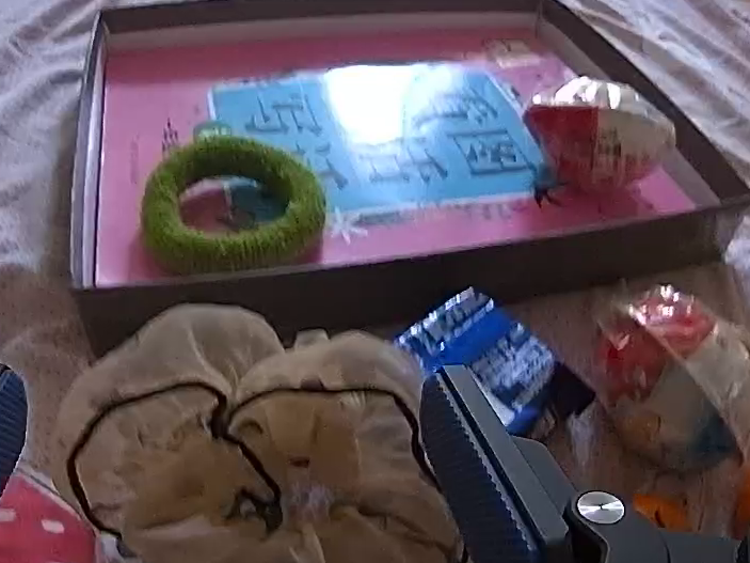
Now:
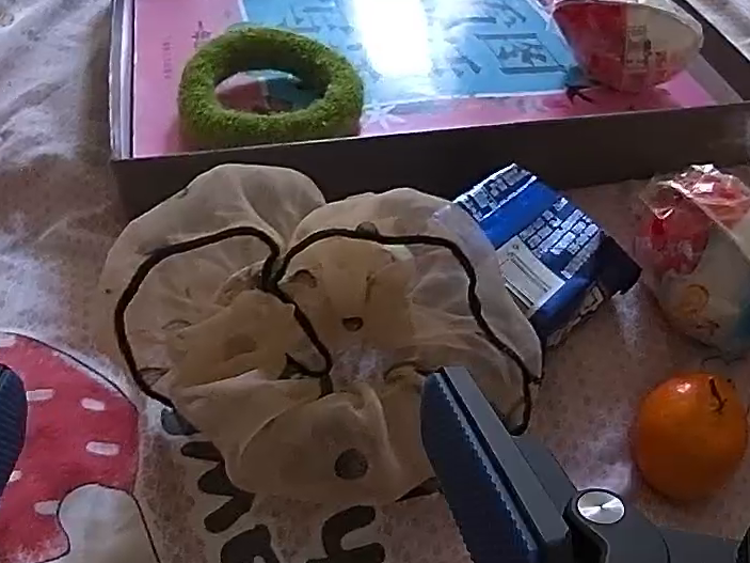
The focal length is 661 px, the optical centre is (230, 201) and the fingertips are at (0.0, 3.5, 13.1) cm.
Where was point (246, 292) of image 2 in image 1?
[195, 436]
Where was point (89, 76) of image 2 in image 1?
[56, 178]
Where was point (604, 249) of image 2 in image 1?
[557, 379]
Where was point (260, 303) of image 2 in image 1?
[208, 450]
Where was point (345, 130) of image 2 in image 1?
[304, 253]
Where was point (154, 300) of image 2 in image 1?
[106, 445]
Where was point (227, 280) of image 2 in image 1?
[177, 422]
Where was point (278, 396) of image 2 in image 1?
[223, 540]
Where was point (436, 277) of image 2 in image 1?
[381, 421]
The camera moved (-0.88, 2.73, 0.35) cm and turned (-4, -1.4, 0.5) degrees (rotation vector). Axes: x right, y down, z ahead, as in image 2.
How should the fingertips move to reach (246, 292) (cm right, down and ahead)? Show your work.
In image 1: (195, 436)
Lens distortion: too large to triangulate
Depth by eye ≈ 15.9 cm
Right of the camera = (x - centre x) × depth / focal length = (246 - 230) × 15.9 / 661 = 0.4 cm
Down from the camera = (y - centre y) × depth / focal length = (292 - 201) × 15.9 / 661 = 2.2 cm
Offset = (right, down, depth) - fingertips = (0.4, 2.2, 15.9) - (0.0, 3.5, 13.1) = (0.4, -1.3, 2.8) cm
Between the fingers? no
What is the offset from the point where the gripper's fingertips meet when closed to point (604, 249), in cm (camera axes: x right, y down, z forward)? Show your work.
In image 1: (557, 379)
Lens distortion: too large to triangulate
Depth by eye ≈ 18.8 cm
Right of the camera ≈ 12.1 cm
Down from the camera ≈ 1.5 cm
Offset = (right, down, depth) - fingertips = (12.1, 1.5, 18.8) - (0.0, 3.5, 13.1) = (12.1, -2.0, 5.7) cm
Between the fingers? no
